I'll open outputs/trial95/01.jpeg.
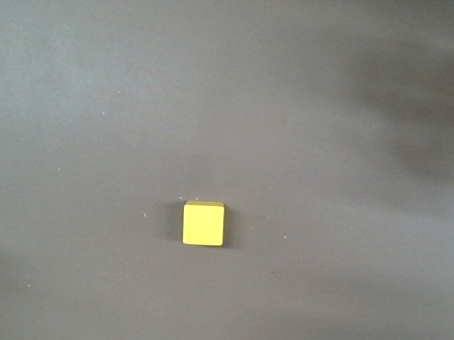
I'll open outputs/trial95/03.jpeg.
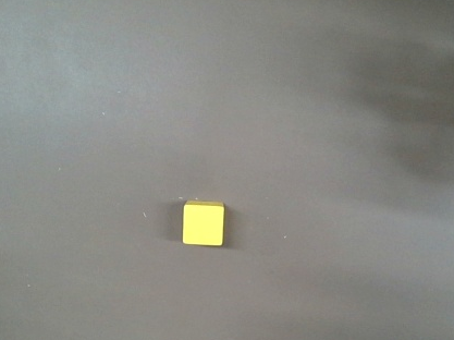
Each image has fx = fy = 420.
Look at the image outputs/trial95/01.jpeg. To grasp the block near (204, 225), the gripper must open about 5.0 centimeters.
